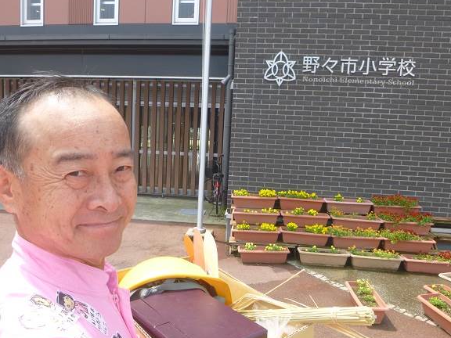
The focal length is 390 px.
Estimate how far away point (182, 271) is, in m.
0.895
